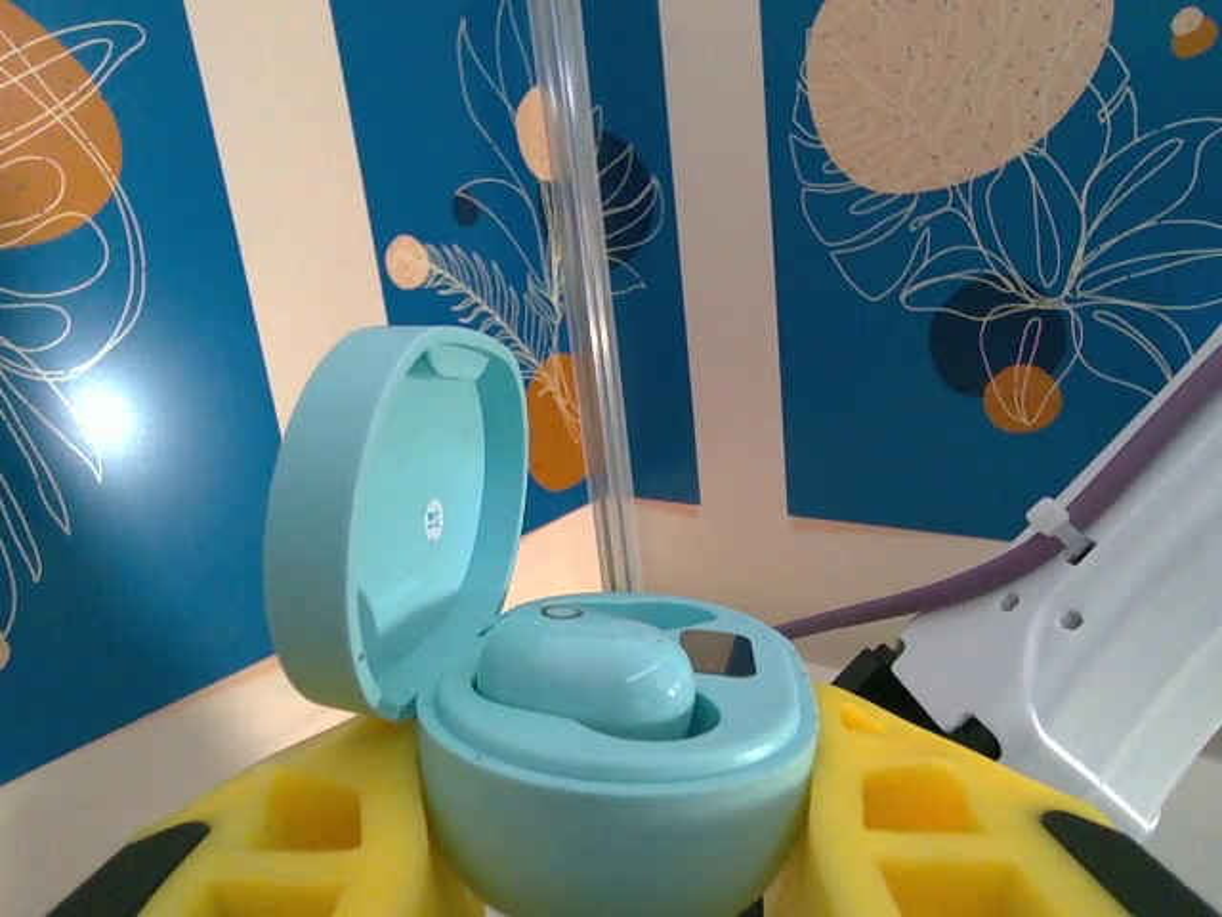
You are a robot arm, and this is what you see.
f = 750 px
To get to the light blue seated earbud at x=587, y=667, must the lid move right or left in the picture? Answer: right
From the camera's point of view, does the lid need to move closer or farther to get to the light blue charging case at x=558, y=816? Answer: closer
Ignoring horizontal offset, is the lid down or up from the light blue charging case at x=558, y=816 in the frame? Answer: up
Judging by the image, which way, down or up, should the light blue seated earbud go to reach the lid? Answer: up
